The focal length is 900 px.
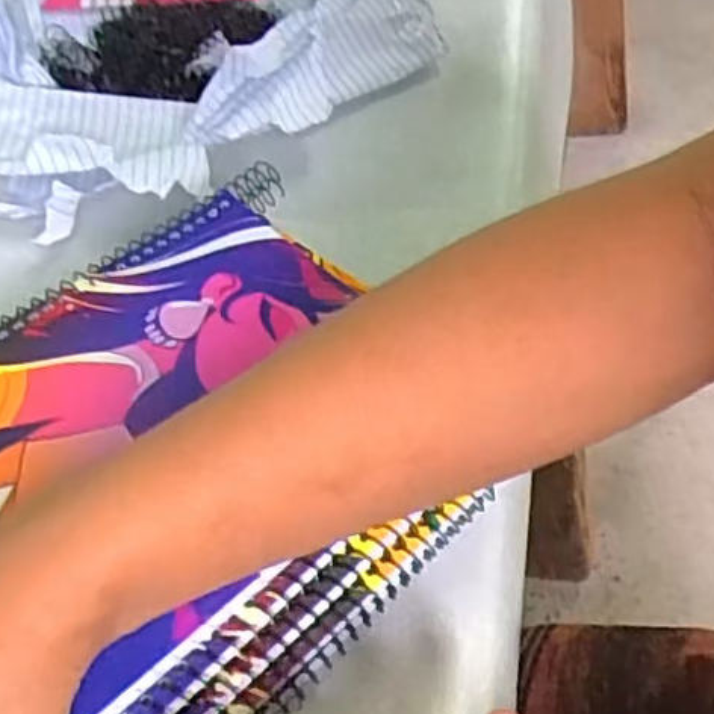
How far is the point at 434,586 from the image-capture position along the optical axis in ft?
1.044

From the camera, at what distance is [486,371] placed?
238 millimetres

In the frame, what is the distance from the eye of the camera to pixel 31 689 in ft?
0.697

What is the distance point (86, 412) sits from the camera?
12.26 inches

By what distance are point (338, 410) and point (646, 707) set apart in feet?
0.845

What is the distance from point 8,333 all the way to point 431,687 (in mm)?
195

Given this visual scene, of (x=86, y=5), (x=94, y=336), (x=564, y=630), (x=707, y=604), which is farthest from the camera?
(x=707, y=604)

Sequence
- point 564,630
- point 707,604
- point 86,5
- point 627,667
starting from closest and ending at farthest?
point 627,667
point 564,630
point 86,5
point 707,604

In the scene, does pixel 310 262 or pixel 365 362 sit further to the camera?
pixel 310 262

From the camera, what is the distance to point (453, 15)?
1.921 feet

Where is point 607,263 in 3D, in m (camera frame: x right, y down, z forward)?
(0.068, -0.025, 0.240)

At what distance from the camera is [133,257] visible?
0.360 m

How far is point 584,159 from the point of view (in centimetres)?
172.7

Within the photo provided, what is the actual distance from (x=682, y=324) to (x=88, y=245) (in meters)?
0.297

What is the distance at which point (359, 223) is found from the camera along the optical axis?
0.460m

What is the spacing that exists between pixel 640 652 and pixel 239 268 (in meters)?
0.264

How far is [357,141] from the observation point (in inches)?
19.68

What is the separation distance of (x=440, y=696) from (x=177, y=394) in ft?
0.438

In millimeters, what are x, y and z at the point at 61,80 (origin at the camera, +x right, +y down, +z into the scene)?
(-172, -162, 527)

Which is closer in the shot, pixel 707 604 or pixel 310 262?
pixel 310 262

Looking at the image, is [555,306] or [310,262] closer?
[555,306]

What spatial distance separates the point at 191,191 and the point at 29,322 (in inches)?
5.15

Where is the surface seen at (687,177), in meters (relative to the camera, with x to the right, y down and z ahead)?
(0.096, -0.052, 0.255)
